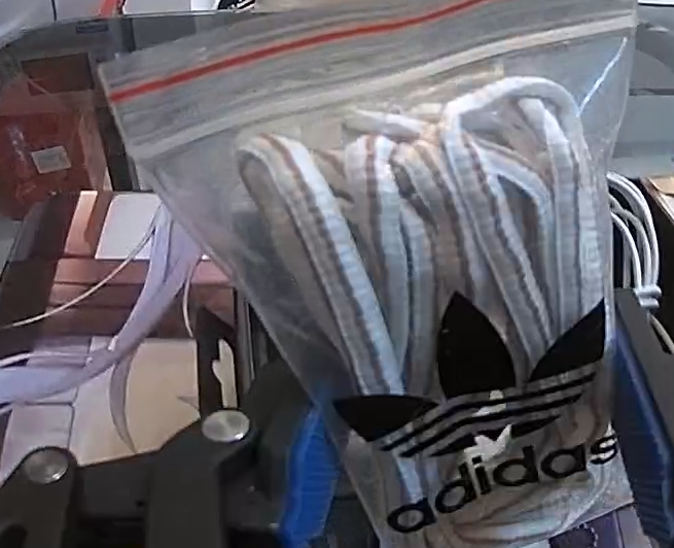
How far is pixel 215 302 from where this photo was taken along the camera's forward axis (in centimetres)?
30.6

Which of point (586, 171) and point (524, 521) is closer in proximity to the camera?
point (586, 171)

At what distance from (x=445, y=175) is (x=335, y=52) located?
2.1 centimetres

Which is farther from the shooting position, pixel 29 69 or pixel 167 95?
pixel 29 69

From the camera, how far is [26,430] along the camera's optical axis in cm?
25.0

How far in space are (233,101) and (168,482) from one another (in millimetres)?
50

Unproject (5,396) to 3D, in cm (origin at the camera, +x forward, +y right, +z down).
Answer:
(26.1, -15.5, 6.2)

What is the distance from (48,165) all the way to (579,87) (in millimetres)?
375

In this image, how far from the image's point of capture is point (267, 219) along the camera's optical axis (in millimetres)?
84

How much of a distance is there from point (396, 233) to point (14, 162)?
1.257 ft

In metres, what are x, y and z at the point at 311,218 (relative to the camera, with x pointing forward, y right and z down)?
(0.081, -0.003, -0.007)

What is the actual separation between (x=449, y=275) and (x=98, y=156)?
1.176ft

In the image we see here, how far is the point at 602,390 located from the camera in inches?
4.03

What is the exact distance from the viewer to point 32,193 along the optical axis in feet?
1.18

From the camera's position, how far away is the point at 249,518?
3.00 inches

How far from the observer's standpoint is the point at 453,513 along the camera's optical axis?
0.11 m

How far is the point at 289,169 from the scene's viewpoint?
80 millimetres

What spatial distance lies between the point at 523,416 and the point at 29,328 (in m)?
0.26

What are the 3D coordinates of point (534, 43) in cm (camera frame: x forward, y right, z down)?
(8.0, 2.7, -3.2)

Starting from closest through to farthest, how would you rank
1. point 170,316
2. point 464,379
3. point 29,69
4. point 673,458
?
point 673,458
point 464,379
point 170,316
point 29,69

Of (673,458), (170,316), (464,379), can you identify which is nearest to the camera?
(673,458)

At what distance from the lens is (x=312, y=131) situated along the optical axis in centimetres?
8.1

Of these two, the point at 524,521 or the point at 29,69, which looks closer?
the point at 524,521
